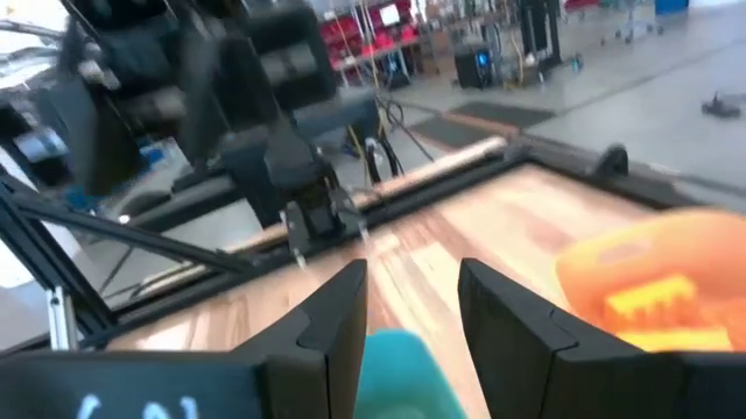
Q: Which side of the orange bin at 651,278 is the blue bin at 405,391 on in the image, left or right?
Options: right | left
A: left
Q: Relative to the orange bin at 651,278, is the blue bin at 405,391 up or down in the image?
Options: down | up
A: down
